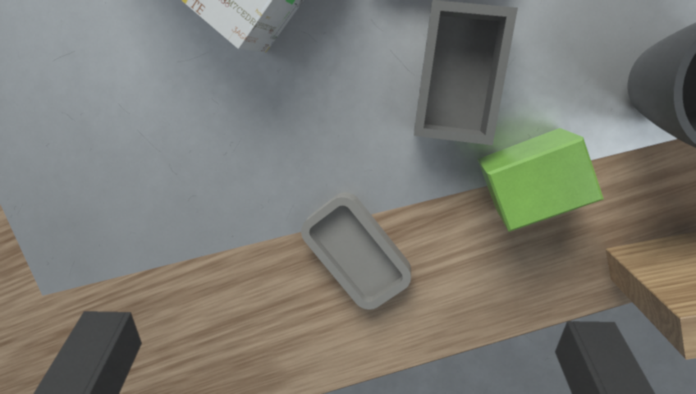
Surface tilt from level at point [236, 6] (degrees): 0
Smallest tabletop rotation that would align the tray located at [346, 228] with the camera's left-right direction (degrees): 51
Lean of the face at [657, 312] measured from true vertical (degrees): 0
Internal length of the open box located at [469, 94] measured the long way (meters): 0.06
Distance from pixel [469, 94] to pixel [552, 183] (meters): 0.07
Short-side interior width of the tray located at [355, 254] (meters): 0.03
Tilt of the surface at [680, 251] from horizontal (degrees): 90
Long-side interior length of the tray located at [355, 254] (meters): 0.06
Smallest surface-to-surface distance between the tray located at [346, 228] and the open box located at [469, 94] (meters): 0.06
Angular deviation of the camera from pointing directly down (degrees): 17
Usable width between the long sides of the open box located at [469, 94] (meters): 0.03
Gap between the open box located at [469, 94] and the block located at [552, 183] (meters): 0.01
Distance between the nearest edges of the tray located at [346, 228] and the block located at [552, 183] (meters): 0.07
